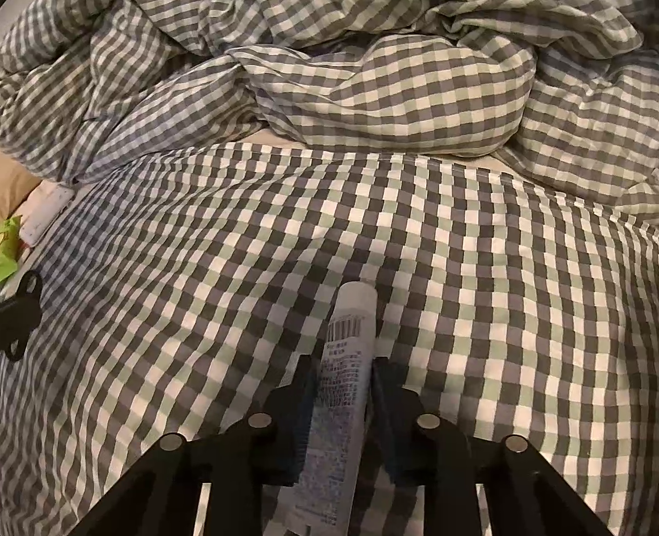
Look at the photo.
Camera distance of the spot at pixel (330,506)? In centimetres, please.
Roughly 7.5 cm from the viewpoint.

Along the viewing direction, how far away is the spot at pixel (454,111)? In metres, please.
0.181 m.

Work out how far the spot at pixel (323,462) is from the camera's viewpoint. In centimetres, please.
Roughly 8.6 cm.

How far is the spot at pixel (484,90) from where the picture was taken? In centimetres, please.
The depth is 16.5 cm.

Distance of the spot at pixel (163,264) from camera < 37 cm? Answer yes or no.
Yes

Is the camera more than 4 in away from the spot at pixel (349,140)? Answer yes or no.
Yes

